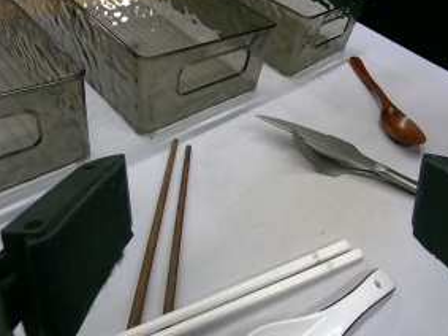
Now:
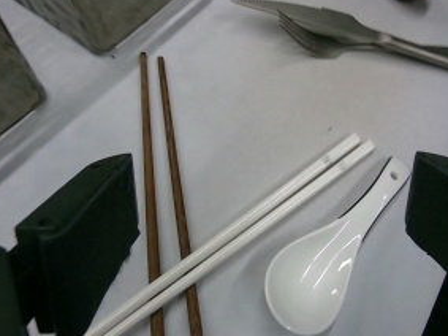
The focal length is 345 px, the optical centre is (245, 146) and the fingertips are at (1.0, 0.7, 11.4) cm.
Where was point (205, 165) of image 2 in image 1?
[204, 238]
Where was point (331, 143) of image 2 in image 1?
[322, 244]
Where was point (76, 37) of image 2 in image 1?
[127, 118]
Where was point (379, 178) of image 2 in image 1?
[363, 283]
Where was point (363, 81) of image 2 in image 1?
[358, 199]
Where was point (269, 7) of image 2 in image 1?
[286, 125]
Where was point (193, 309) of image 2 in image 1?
out of view
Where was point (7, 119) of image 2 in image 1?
[52, 164]
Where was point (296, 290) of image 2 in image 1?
out of view
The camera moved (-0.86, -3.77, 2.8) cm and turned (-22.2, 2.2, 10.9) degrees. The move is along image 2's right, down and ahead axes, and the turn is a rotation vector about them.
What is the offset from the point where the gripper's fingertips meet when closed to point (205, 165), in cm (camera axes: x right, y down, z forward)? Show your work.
In image 1: (204, 238)
Lens distortion: small
Corrected for the turn = (204, 238) rotated by (22.2, -2.2, -10.9) degrees = (197, 110)
Disparity in y = 110 − 165 = -55 px
Pixels from centre = 110 − 146 = -36 px
Depth = (focal length × move down − pixels from centre × move ahead) ÷ disparity = (345 × (-3.77) − (-36) × 2.8) ÷ (-55) = (-1300.65 − (-100.8)) ÷ (-55) = -1199.85 ÷ (-55) = 21.8 cm
Right of the camera = (x − centre x) × depth ÷ focal length = (205 − 245) × 21.8 ÷ 345 = -2.5 cm
Down from the camera = (y − centre y) × depth ÷ focal length = (165 − 146) × 21.8 ÷ 345 = 1.2 cm
Offset = (right, down, depth) − fingertips = (-2.5, 1.2, 21.8) − (1.0, 0.7, 11.4) = (-3.5, 0.5, 10.4) cm
If I closed now, would that point be between the fingertips? no
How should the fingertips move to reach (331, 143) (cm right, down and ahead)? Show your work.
In image 1: (322, 244)
Lens distortion: small
Corrected for the turn = (322, 244) rotated by (22.2, -2.2, -10.9) degrees = (310, 94)
Disparity in y = 94 − 143 = -49 px
Pixels from centre = 94 − 146 = -52 px
Depth = (focal length × move down − pixels from centre × move ahead) ÷ disparity = (345 × (-3.77) − (-52) × 2.8) ÷ (-49) = (-1300.65 − (-145.6)) ÷ (-49) = -1155.05 ÷ (-49) = 23.6 cm
Right of the camera = (x − centre x) × depth ÷ focal length = (331 − 245) × 23.6 ÷ 345 = 5.9 cm
Down from the camera = (y − centre y) × depth ÷ focal length = (143 − 146) × 23.6 ÷ 345 = -0.2 cm
Offset = (right, down, depth) − fingertips = (5.9, -0.2, 23.6) − (1.0, 0.7, 11.4) = (4.9, -0.9, 12.2) cm
If I closed now, would that point be between the fingertips? no
